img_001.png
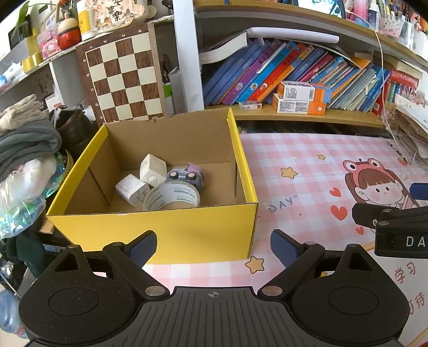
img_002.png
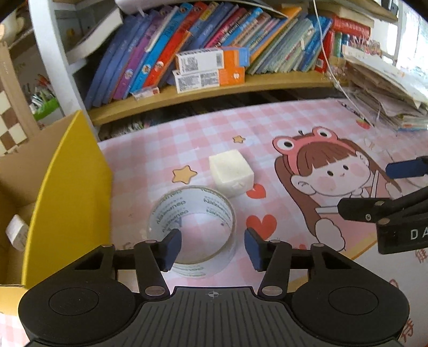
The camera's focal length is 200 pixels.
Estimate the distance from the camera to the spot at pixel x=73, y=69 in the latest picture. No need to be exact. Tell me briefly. That's 26 centimetres.
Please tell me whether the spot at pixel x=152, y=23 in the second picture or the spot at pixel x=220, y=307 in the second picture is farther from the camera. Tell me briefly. Probably the spot at pixel x=152, y=23 in the second picture.
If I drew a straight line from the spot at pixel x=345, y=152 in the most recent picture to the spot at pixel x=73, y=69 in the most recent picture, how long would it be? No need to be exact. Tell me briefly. About 52 centimetres, straight-line.
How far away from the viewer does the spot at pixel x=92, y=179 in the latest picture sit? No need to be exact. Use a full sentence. The camera is 20 centimetres from the spot at pixel x=92, y=179 in the latest picture.
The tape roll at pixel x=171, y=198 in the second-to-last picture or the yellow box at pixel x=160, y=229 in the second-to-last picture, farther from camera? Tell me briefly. The more distant is the tape roll.
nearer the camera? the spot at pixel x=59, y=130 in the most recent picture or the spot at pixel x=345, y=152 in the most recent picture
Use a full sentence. The spot at pixel x=59, y=130 in the most recent picture is closer to the camera.
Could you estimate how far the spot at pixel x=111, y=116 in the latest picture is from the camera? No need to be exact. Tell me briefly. Roughly 35 centimetres.
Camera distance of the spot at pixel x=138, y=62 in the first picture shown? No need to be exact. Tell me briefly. Close to 27 centimetres.
